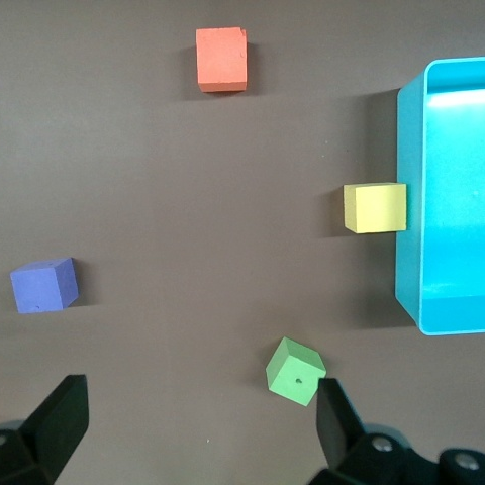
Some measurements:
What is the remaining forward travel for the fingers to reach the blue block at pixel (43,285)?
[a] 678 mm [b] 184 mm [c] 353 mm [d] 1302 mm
c
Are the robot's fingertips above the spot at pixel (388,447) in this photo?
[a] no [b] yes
b
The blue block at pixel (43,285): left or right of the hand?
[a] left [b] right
a
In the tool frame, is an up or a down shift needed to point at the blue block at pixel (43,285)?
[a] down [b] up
a
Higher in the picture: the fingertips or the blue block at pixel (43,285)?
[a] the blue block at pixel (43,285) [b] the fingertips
a
